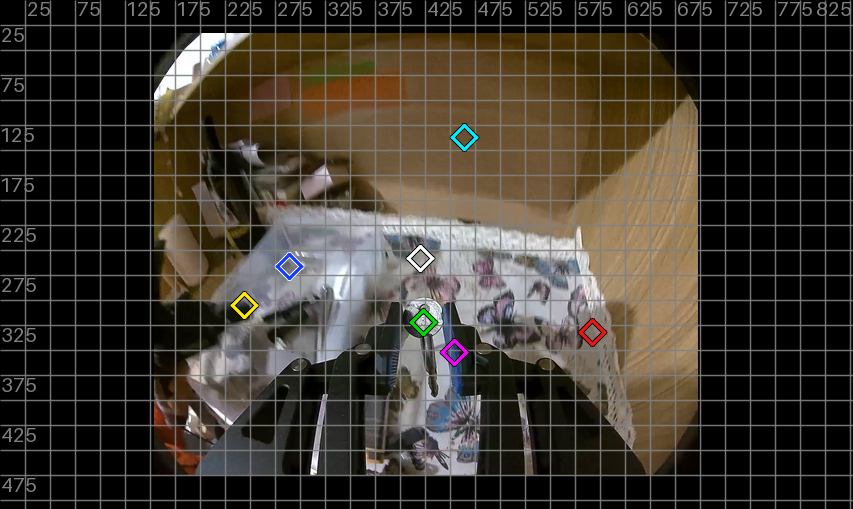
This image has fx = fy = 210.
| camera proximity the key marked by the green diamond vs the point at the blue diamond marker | key marked by the green diamond |
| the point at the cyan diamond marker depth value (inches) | 11.4 |
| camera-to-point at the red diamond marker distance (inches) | 7.7 |
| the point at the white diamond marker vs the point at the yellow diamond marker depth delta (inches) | 5.2 |
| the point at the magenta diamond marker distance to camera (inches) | 3.1 |
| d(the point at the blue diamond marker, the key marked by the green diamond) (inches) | 10.3 |
